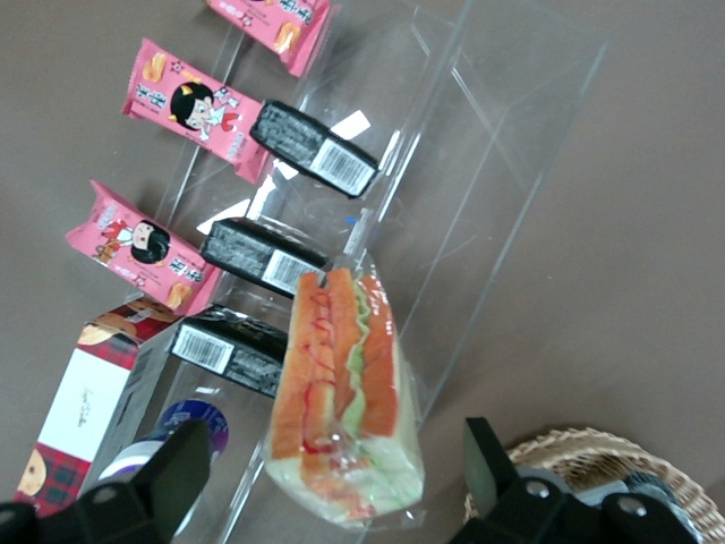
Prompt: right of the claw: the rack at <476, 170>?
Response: Yes.

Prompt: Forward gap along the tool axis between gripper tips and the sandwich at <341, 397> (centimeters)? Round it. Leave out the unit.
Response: 1

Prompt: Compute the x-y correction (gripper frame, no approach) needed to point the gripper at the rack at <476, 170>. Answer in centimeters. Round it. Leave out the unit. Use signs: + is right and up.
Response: 10, 11

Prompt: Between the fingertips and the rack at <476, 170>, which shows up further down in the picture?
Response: The fingertips.

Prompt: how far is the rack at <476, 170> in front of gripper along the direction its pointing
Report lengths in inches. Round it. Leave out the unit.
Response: 10

